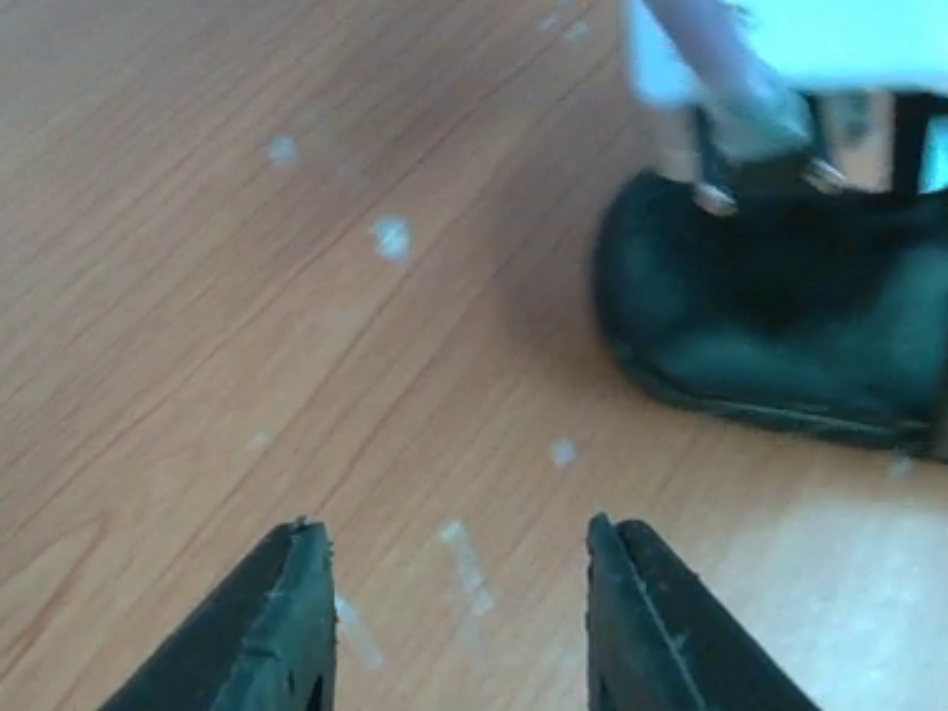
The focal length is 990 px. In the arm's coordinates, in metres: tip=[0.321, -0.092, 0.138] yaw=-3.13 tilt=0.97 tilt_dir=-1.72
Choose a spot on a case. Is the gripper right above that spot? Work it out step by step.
Case: at (783, 325)
Spot straight below the gripper: (316, 695)
Offset right in the image ≈ 0.105 m
Offset up in the image ≈ 0.083 m
Image right, in the arm's axes = (cos(yaw), sin(yaw)) = (cos(-3.13), sin(-3.13)) = (-1.000, -0.012)
Image up, in the arm's axes = (-sin(yaw), cos(yaw)) = (0.012, -1.000)
Move = offset right · image right + offset up · image up = 0.105 · (-1.000, -0.012) + 0.083 · (0.012, -1.000) = (-0.104, -0.084) m
Goal = tip + move = (0.321, -0.092) + (-0.104, -0.084) = (0.217, -0.176) m
Distance to move = √((-0.104)² + (-0.084)²) = 0.134 m
Lined up (within 0.02 m)? 0.134 ≥ 0.02, so no
